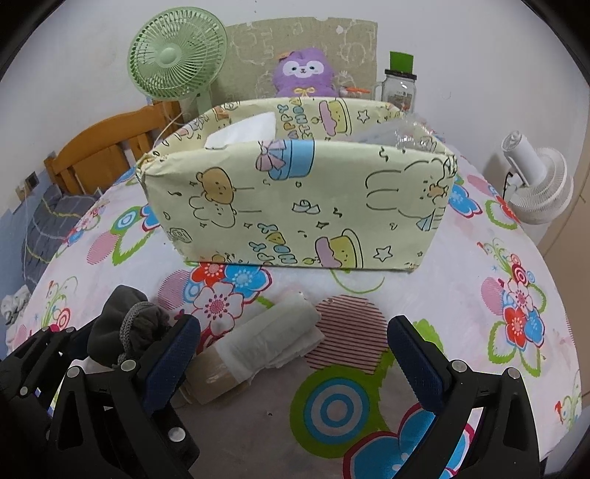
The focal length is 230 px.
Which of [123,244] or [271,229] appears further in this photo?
[123,244]

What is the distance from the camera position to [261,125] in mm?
156

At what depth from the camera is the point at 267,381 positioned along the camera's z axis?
11.8cm

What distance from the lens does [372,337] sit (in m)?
0.132

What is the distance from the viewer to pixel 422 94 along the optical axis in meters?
0.432

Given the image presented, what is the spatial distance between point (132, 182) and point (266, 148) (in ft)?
1.194

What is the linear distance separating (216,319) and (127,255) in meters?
0.142

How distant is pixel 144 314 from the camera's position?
10.4 centimetres

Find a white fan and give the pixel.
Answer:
(538, 184)

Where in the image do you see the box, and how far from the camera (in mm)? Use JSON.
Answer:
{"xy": [302, 206], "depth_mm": 124}

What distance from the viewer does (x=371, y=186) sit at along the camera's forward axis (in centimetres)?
10.9

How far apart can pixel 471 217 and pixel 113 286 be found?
39.6 cm

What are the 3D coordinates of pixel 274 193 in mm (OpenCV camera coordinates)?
(-10, -32, 118)

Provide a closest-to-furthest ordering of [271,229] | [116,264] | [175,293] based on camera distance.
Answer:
[271,229] → [175,293] → [116,264]

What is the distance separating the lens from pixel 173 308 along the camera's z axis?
15.4 centimetres

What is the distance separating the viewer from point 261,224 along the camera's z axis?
13.6cm

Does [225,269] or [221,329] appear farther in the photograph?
[225,269]

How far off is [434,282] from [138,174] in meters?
0.224

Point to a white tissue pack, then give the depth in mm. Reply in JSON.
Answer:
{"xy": [243, 135], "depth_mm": 154}

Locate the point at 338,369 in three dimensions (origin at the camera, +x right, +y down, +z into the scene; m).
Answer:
(0.027, 0.070, 0.121)
